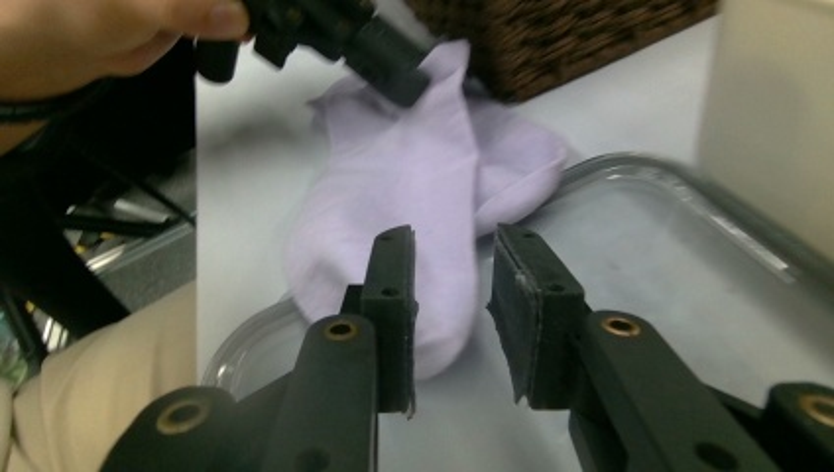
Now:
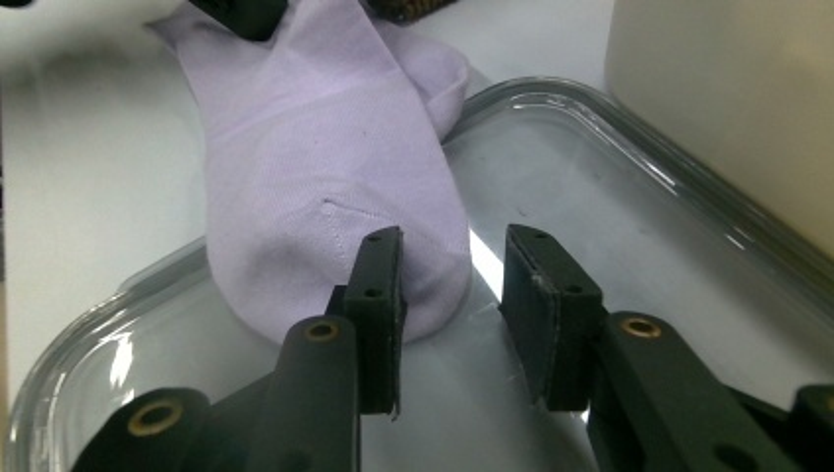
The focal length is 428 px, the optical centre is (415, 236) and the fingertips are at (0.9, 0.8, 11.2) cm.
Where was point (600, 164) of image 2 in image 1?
[691, 229]
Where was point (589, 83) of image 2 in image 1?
[680, 158]
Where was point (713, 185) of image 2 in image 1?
[802, 252]
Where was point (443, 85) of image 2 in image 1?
[543, 162]
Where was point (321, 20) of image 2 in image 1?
[434, 110]
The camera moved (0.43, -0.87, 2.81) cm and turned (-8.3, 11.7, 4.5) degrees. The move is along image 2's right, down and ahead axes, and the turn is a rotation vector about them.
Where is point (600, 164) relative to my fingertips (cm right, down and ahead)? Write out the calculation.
Match in image 1: (691, 229)
Lens distortion: small
Corrected for the turn = (691, 229) rotated by (8.3, -11.7, -4.5) degrees = (580, 153)
Disparity in x = 580 - 600 = -20 px
Pixels from centre = 580 - 415 = 165 px
Depth = (focal length * move right - pixels from centre * move ahead) / disparity = (428 * 0.43 - 165 * 2.81) / (-20) = (184.04 - 463.65) / (-20) = -279.61 / (-20) = 14.0 cm
Right of the camera = (x - centre x) * depth / focal length = (600 - 415) * 14.0 / 428 = 6.1 cm
Down from the camera = (y - centre y) * depth / focal length = (164 - 236) * 14.0 / 428 = -2.4 cm
From the fingertips = (right, down, depth) - fingertips = (6.1, -2.4, 14.0) - (0.9, 0.8, 11.2) = (5.2, -3.2, 2.8) cm
Between the fingers? no
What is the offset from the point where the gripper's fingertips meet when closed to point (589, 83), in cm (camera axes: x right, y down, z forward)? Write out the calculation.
Match in image 1: (680, 158)
Lens distortion: small, but the point shifts too little to triangulate reliably
Estimated depth ≈ 15.1 cm
Right of the camera = (x - centre x) * depth / focal length = (589 - 415) * 15.1 / 428 = 6.1 cm
Down from the camera = (y - centre y) * depth / focal length = (83 - 236) * 15.1 / 428 = -5.4 cm
From the fingertips = (right, down, depth) - fingertips = (6.1, -5.4, 15.1) - (0.9, 0.8, 11.2) = (5.2, -6.2, 3.9) cm
Between the fingers? no
